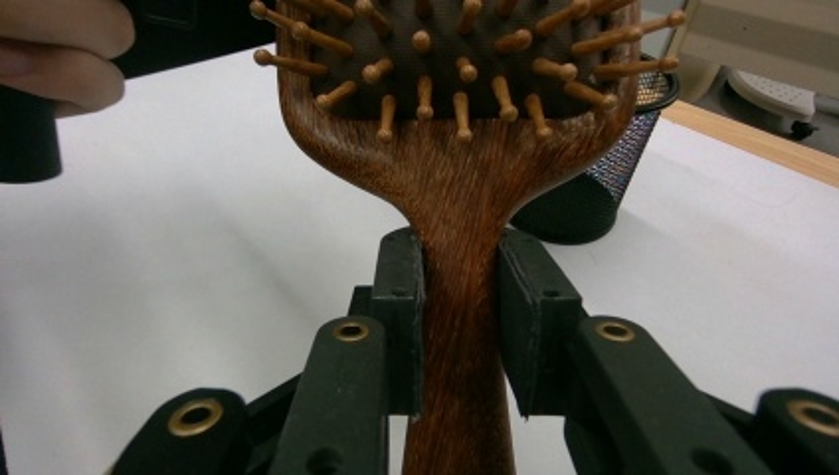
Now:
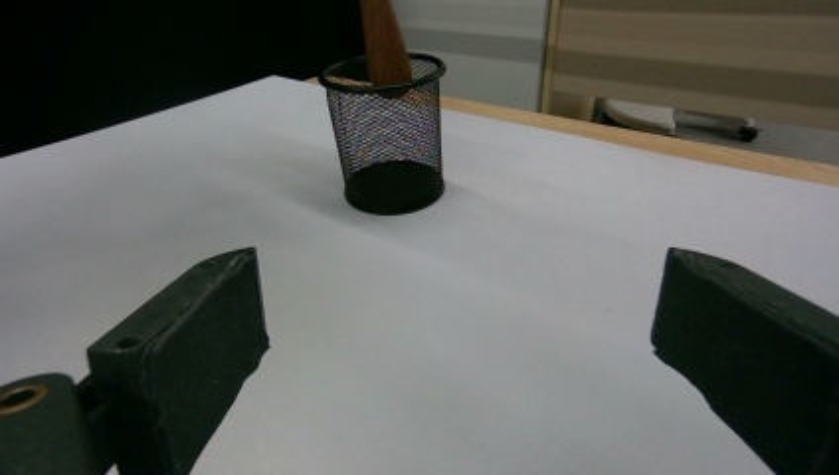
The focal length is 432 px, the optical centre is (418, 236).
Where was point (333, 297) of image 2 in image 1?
hidden
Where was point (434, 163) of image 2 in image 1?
[621, 191]
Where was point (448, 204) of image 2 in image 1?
[620, 239]
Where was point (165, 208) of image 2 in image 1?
[296, 180]
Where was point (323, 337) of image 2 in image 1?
hidden
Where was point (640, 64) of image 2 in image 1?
[804, 36]
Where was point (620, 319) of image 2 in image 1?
out of view
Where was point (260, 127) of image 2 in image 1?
hidden
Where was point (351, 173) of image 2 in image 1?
hidden
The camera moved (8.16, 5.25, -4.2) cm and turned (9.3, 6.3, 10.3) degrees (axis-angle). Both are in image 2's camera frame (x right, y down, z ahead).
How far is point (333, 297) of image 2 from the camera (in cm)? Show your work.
Match in image 1: hidden, so can't triangulate
Estimated depth ≈ 25.6 cm
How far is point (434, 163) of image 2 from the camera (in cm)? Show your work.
Match in image 1: (621, 191)
Lens distortion: small
Without the rotation = (621, 191) rotated by (-9.3, -6.3, -10.3) degrees = (560, 232)
Shift in x = 560 − 434 = 126 px
Pixels from centre = 560 − 418 = 142 px
Depth = (focal length × move right − pixels from centre × move ahead) / shift = (432 × 8.16 − 142 × (-4.2)) / 126 = (3525.12 − (-596.4)) / 126 = 4121.52 / 126 = 32.7 cm
